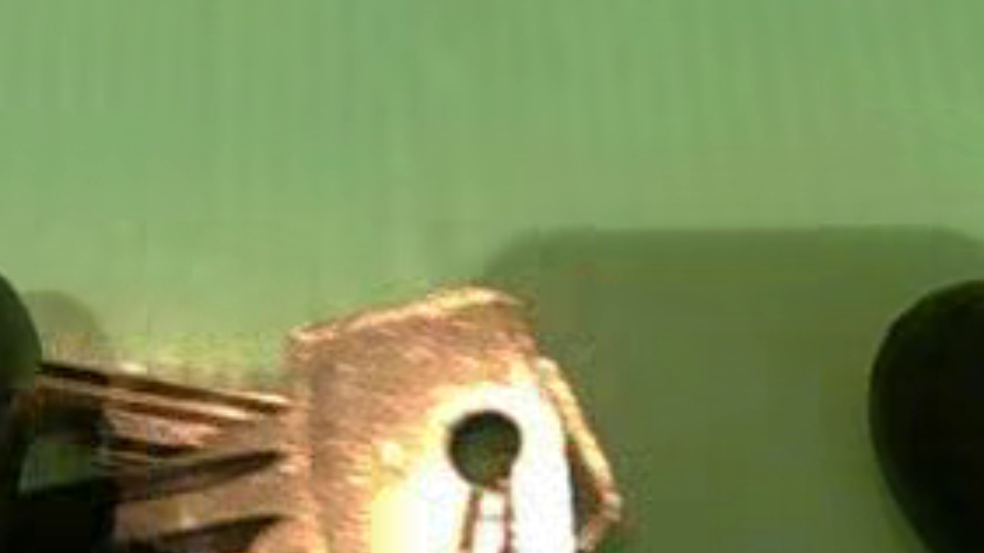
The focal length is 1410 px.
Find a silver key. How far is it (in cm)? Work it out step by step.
Location: (421, 470)
Endpoints: (113, 527), (594, 436)
Size in pixels = sqrt((594 - 113)^2 + (527 - 436)^2) = 490 px
Real size: about 3.6 cm
Depth = focal length * real size / size in pixels = 1410 * 3.6 / 490 = 10.4 cm
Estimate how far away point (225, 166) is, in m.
0.117
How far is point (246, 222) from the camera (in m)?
0.115
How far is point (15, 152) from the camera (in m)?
0.119
